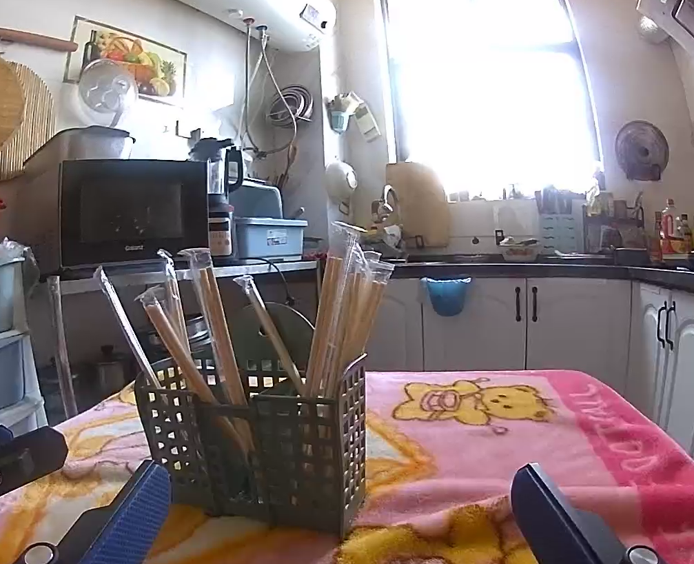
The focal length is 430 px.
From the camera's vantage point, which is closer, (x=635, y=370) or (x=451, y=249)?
(x=635, y=370)

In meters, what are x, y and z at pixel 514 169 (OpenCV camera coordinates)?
(0.870, -0.617, 2.059)

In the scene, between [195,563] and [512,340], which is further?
[512,340]

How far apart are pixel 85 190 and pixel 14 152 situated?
416 mm

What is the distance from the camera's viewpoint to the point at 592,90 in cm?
176.9

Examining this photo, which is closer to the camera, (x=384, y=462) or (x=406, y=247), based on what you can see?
(x=384, y=462)

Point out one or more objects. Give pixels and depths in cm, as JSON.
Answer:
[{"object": "pink cartoon blanket", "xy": [483, 449], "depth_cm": 38.2}, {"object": "dark green lattice utensil basket", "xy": [269, 442], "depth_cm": 27.2}]

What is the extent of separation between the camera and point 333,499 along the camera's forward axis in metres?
0.261

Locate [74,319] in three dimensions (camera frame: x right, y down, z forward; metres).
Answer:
(-0.856, 0.086, 1.131)

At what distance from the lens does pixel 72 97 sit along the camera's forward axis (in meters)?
1.111

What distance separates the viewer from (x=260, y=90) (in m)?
1.985

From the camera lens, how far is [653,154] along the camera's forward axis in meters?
1.606

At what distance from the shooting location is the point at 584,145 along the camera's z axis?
1.896 m

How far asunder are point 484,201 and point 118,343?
1776 mm

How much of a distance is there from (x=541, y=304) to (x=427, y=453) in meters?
1.226

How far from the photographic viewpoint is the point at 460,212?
212.8 cm

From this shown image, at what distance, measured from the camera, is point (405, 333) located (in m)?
1.668

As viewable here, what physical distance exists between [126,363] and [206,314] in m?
1.054
